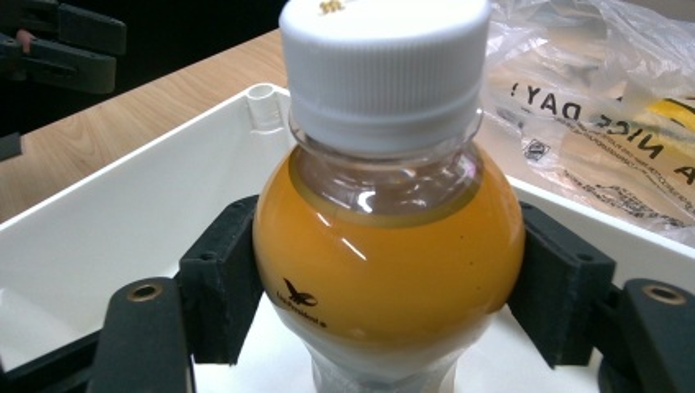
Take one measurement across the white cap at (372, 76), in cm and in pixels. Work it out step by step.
Actual size ≈ 3.1 cm
Edges: (289, 76), (481, 76)
Size in the image = 481 − 289 = 192 px
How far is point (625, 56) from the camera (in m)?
0.219
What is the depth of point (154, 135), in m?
0.345
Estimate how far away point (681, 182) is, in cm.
22.8
